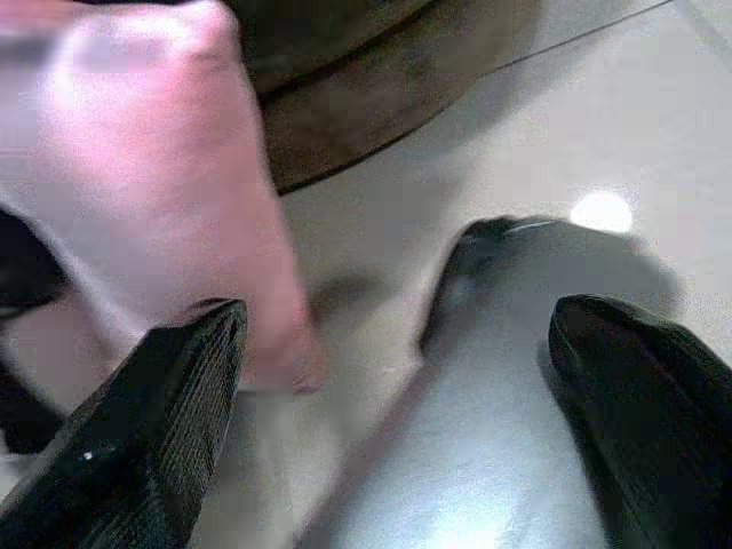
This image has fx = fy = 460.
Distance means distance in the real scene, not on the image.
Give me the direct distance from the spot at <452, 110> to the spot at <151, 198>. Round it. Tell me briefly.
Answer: Close to 40 centimetres.
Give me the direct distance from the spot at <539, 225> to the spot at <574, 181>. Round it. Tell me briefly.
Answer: Close to 35 centimetres.
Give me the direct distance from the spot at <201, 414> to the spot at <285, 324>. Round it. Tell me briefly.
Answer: Close to 31 centimetres.
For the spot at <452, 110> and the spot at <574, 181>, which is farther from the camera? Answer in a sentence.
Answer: The spot at <452, 110> is further.
